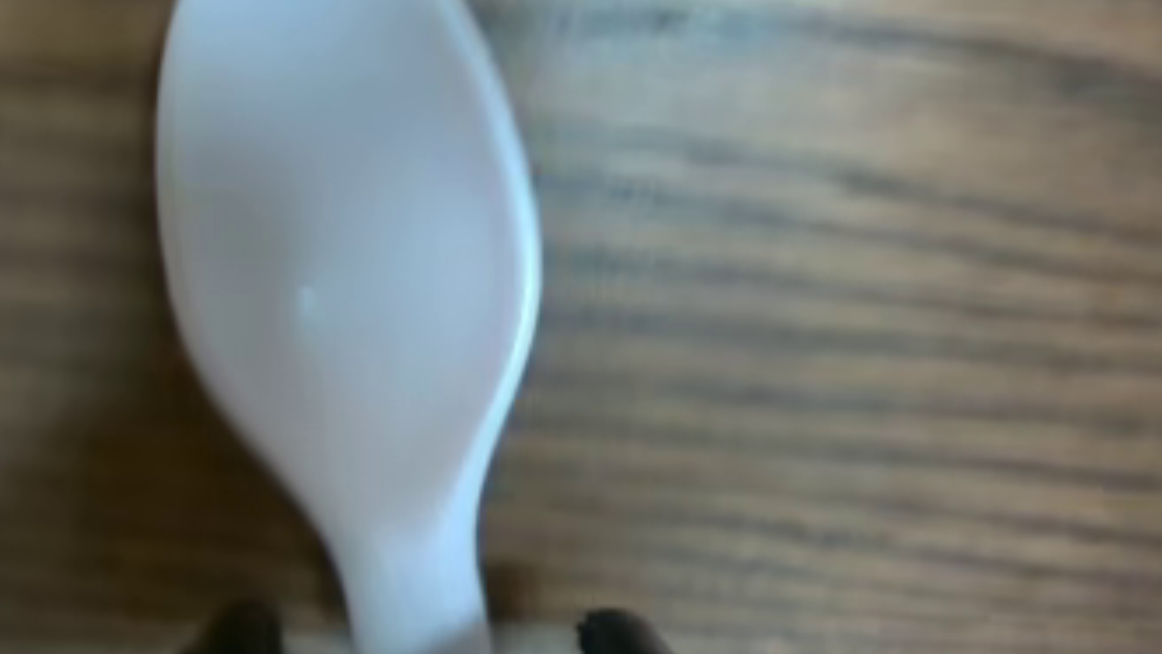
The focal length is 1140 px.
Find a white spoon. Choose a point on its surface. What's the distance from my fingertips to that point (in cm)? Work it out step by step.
Where the fingertips would meet: pixel (423, 649), depth ~ 9.5 cm
White spoon: pixel (348, 222), depth ~ 10.2 cm
Forward = object depth - fingertip depth = 10.2 - 9.5 = 0.7 cm
Right of the fingertips ~ -0.7 cm
Down from the fingertips ~ -3.6 cm
Straight-line distance = sqrt(forward**2 + right**2 + down**2) = sqrt(0.7**2 + (-0.7)**2 + (-3.6)**2) = 3.7 cm
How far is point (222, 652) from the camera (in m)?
0.081
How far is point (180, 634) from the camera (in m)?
0.112
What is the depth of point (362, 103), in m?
0.101
